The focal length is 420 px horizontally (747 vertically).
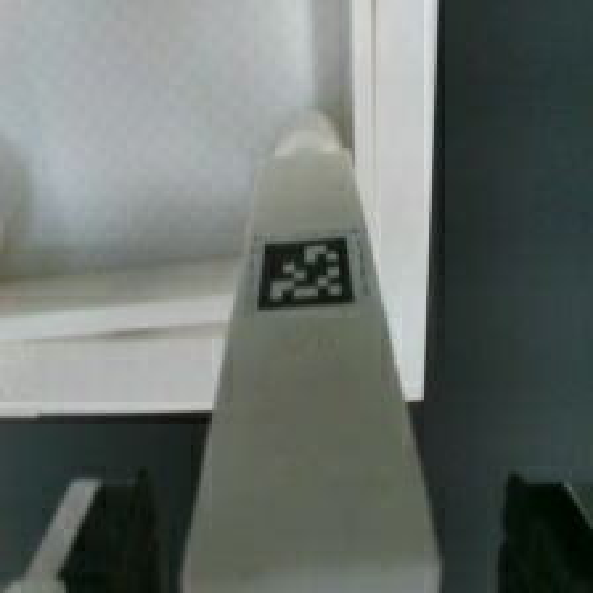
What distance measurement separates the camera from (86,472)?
23.3 cm

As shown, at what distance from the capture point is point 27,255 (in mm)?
201

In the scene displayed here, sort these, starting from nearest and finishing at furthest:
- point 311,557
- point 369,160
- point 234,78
point 311,557
point 369,160
point 234,78

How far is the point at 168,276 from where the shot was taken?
0.621ft

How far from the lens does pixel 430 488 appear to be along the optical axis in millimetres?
219

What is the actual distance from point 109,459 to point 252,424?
194 mm

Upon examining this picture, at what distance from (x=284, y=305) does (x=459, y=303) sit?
13.4cm

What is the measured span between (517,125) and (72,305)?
0.636ft

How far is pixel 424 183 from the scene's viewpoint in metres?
0.154

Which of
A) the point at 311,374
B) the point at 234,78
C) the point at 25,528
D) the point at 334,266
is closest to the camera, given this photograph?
the point at 311,374

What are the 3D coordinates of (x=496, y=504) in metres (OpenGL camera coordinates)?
(0.102, -0.062, -0.218)

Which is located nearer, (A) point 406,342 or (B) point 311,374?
(B) point 311,374

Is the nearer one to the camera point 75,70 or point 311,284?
point 311,284

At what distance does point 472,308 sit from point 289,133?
100 mm

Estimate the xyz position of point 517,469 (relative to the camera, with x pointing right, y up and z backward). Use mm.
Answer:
(110, -51, -213)

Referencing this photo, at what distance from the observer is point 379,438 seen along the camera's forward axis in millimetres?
62

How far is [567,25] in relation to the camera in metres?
0.166

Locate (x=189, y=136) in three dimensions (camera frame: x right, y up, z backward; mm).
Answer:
(-49, 38, -183)

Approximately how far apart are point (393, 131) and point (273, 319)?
85mm

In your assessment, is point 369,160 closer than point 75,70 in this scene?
Yes

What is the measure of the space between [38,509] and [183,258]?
0.133 meters

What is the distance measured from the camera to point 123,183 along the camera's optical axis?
7.48 inches

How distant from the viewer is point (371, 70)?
14.7 cm
